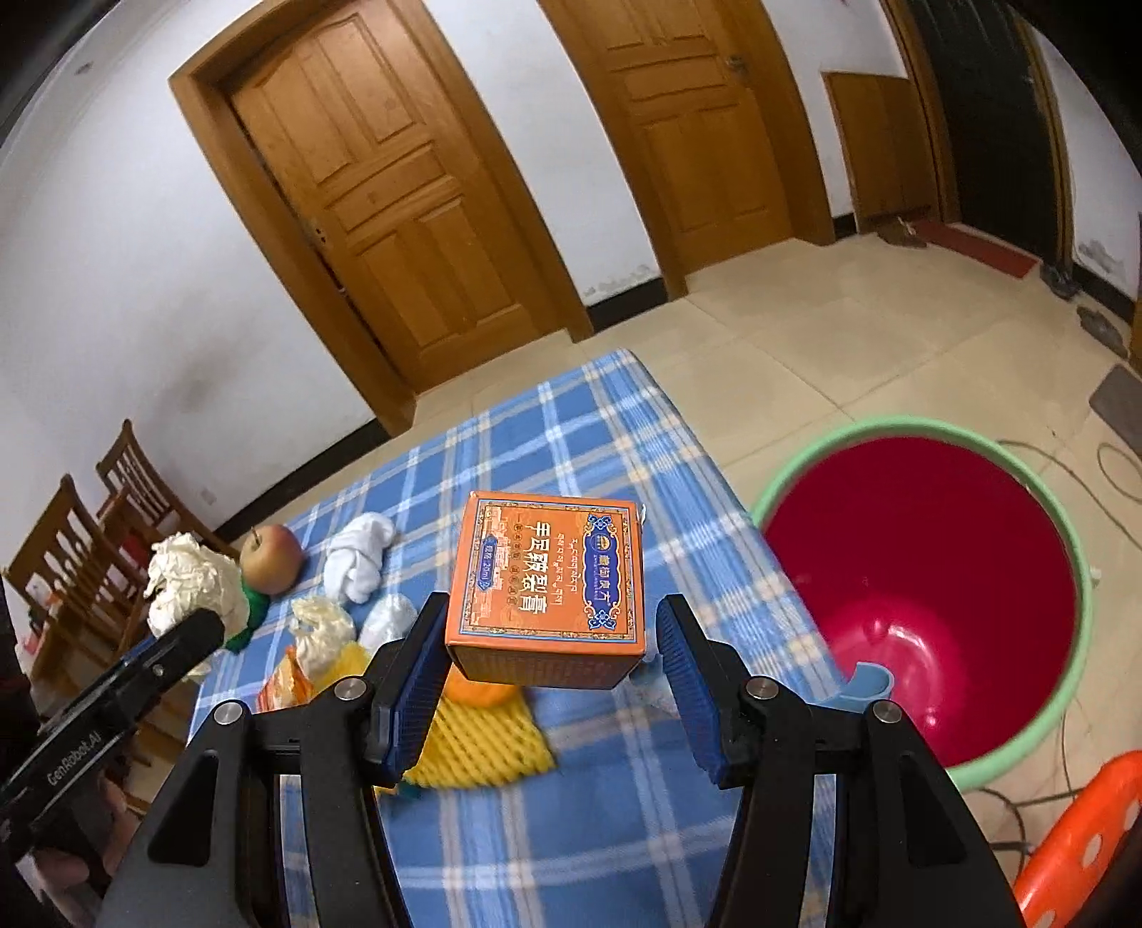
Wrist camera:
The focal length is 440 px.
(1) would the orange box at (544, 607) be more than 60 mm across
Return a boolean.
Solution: False
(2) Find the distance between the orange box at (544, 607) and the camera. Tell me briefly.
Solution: The depth of the orange box at (544, 607) is 10.1 cm.
